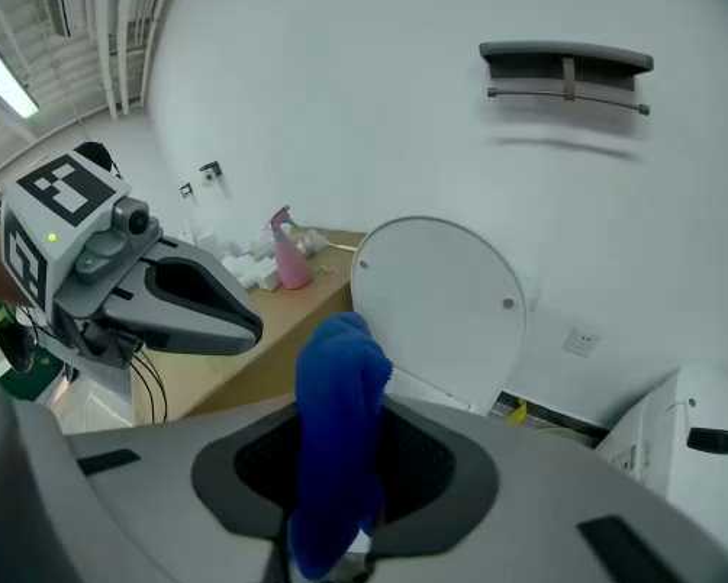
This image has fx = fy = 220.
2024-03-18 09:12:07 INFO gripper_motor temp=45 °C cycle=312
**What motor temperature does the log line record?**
45 °C

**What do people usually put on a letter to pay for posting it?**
A postage stamp

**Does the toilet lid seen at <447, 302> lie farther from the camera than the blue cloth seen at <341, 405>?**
Yes.

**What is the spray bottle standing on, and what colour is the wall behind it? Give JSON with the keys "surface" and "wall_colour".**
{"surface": "brown table or counter", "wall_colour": "white"}

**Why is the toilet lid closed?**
It isn't closed; the lid is raised.

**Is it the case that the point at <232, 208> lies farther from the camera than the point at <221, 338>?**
Yes.

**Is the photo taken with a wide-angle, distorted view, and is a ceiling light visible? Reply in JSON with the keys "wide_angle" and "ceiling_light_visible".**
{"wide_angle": true, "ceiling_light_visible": true}

